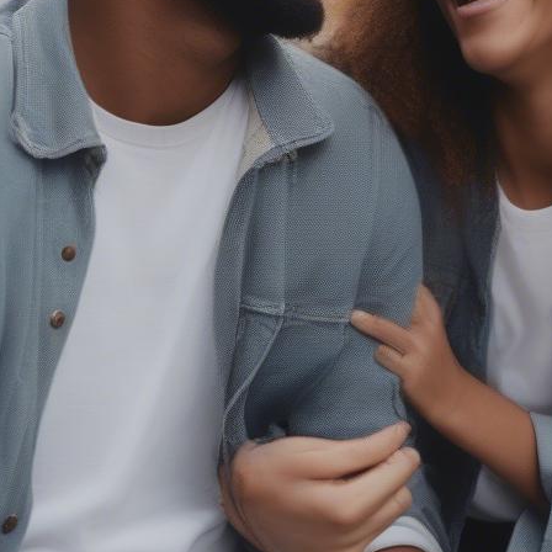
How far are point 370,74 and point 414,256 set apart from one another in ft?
1.69

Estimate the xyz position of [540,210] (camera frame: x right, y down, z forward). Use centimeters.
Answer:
(43, -11, 245)

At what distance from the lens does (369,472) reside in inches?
75.8

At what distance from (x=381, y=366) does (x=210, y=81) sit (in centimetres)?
45

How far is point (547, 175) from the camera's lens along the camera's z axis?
2.50 m

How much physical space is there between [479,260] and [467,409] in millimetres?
310

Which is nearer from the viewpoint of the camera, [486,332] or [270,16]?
[270,16]

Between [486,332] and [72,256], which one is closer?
[72,256]

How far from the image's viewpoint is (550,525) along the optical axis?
2.20 m

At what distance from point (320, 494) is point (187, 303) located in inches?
11.9

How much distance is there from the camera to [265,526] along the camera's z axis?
6.28ft

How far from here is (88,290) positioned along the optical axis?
1.93m

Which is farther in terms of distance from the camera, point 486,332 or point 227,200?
point 486,332

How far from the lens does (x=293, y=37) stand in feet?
6.81

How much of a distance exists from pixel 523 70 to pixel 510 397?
536mm

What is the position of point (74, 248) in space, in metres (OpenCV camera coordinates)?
(-0.24, -0.03, 1.87)

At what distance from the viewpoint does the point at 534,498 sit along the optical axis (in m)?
2.26

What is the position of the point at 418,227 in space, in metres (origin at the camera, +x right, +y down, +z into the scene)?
(0.20, -0.07, 2.18)

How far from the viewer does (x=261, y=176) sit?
1.99 m

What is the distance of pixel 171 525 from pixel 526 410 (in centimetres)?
64

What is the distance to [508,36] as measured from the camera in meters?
2.33
